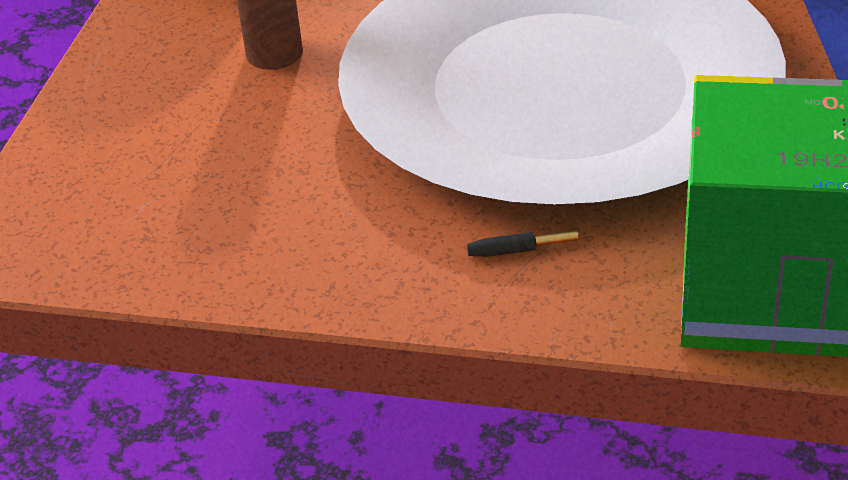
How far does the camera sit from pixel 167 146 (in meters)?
0.692

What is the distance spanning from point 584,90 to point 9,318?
0.867 ft

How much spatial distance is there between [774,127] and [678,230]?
3.56 inches

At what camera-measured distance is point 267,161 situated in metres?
0.679

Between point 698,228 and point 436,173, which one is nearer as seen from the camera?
point 698,228

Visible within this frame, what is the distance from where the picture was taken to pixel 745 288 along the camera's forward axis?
1.819 ft

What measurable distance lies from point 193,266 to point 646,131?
0.200 metres

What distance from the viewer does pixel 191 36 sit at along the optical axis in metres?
0.757

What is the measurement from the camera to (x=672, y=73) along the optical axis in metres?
0.702

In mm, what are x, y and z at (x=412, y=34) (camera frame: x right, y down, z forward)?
(-5, -95, 727)

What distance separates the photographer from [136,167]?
682 millimetres

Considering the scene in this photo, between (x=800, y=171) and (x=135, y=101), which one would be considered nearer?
(x=800, y=171)

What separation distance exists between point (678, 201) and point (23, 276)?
0.266m

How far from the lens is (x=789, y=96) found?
1.838 feet

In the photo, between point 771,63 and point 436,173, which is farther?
point 771,63

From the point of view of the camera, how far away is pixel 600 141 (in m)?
0.668

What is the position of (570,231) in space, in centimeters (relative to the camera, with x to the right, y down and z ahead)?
(5.8, -0.3, 62.3)
